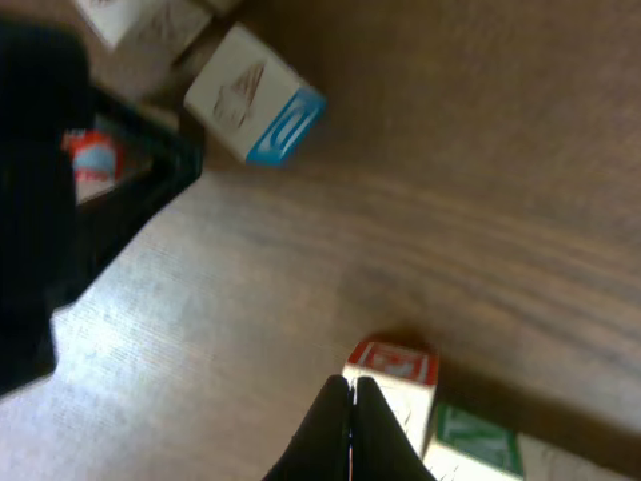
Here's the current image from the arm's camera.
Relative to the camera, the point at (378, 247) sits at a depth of 0.164 metres.
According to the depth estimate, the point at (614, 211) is 0.137 metres from the camera.
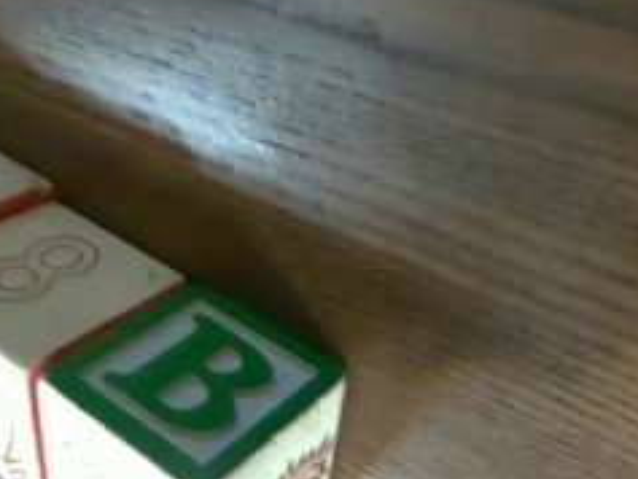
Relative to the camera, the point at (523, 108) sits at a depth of 0.088 metres.
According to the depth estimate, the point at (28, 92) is 0.141 metres from the camera.
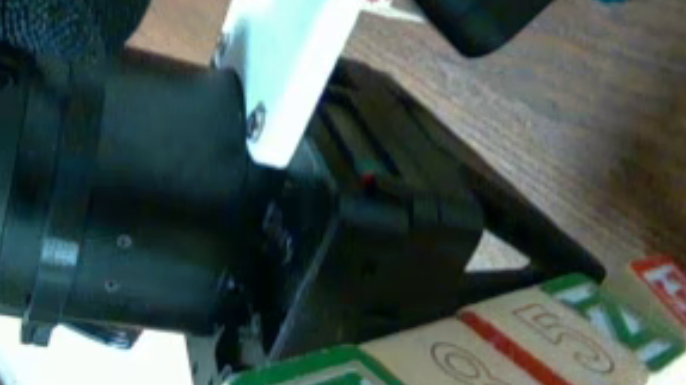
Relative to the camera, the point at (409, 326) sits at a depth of 0.138 metres.
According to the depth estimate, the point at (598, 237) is 0.225 metres from the camera.
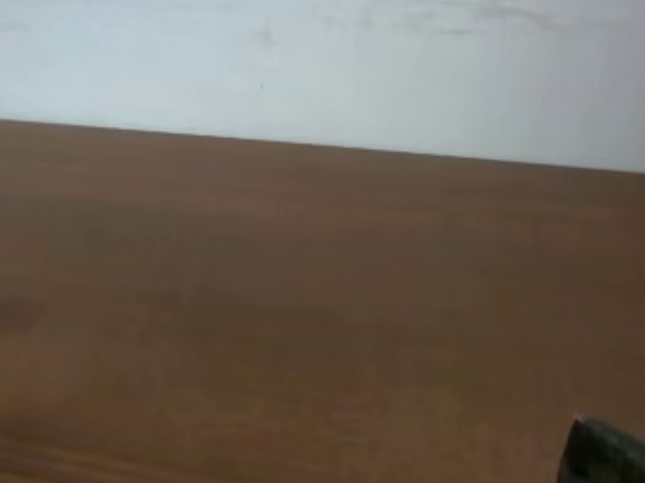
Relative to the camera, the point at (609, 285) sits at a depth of 0.460 metres.
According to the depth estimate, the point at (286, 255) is 0.456 metres from the camera.
